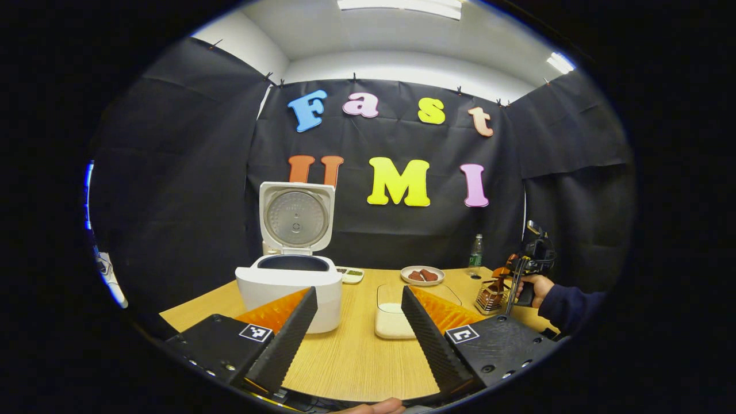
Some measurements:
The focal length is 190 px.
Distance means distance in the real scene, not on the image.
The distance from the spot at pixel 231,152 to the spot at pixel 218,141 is 12 centimeters.
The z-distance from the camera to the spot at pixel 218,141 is 66 centimeters.
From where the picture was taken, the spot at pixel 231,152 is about 76 centimeters away.
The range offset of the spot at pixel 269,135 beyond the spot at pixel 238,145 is 13 centimeters.
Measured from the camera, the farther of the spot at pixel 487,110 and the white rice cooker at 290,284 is the spot at pixel 487,110.
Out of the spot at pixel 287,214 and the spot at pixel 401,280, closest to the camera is the spot at pixel 287,214.
